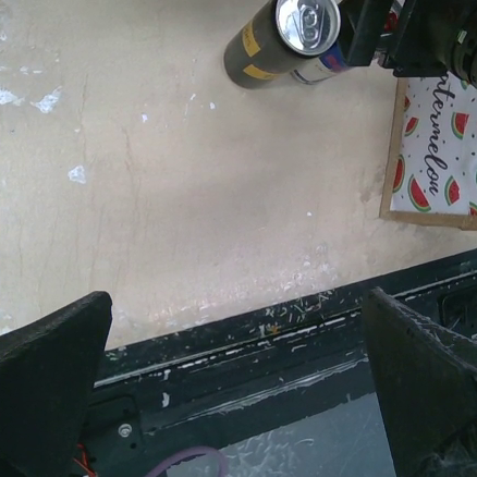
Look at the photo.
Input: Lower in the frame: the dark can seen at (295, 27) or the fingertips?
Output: The fingertips are lower in the frame.
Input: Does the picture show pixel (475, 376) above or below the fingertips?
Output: Pixel (475, 376) appears below the fingertips in the picture.
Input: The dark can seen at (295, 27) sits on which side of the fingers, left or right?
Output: Right, that's it.
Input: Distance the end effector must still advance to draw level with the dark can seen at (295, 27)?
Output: Close to 241 mm.
